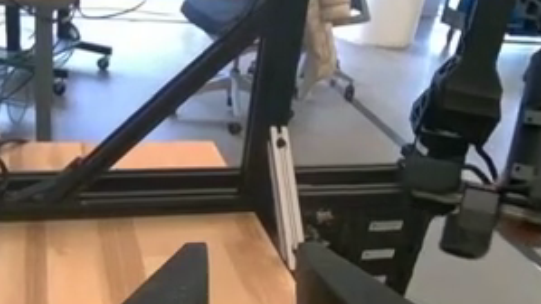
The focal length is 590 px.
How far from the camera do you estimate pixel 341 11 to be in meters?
3.070

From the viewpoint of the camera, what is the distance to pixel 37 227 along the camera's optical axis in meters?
0.582

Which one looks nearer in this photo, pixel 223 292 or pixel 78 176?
pixel 223 292

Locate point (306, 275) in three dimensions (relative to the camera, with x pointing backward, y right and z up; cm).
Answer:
(-9.5, 0.6, -2.0)

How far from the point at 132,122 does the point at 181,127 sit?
7.430 ft

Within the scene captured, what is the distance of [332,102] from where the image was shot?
3497mm

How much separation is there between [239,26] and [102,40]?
137.18 inches

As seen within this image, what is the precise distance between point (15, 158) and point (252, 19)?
34.6cm

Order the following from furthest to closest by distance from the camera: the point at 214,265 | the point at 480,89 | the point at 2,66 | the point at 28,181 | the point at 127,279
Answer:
the point at 2,66 → the point at 480,89 → the point at 28,181 → the point at 214,265 → the point at 127,279

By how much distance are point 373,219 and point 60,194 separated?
37.1 centimetres

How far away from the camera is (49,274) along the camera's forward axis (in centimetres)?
51.8

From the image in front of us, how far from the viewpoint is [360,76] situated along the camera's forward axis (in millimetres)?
4019

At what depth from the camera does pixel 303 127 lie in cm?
308.9

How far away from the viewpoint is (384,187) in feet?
2.416

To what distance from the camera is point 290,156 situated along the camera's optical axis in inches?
24.76

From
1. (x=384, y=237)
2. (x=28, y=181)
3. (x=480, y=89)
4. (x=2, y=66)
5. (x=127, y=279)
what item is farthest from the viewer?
(x=2, y=66)

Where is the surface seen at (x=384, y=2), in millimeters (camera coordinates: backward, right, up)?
(-4303, 798, 1059)

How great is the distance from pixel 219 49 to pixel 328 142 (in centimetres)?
241.2

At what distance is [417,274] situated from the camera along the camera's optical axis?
6.781 feet

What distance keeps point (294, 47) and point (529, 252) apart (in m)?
2.019

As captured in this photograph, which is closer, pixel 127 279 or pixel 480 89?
pixel 127 279

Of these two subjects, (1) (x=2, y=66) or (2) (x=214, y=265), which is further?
(1) (x=2, y=66)

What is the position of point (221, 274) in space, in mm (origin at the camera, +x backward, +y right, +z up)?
(-564, -48, -118)
